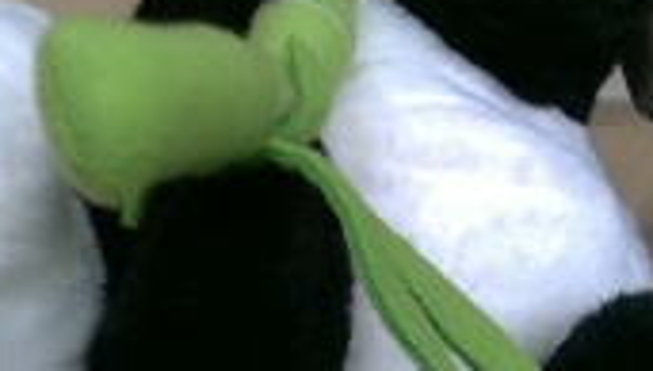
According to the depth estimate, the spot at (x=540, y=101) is 7 inches from the camera.
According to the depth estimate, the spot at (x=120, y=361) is 5 inches from the camera.
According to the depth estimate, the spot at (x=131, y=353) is 5 inches from the camera.
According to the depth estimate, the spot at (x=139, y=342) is 5 inches from the camera.
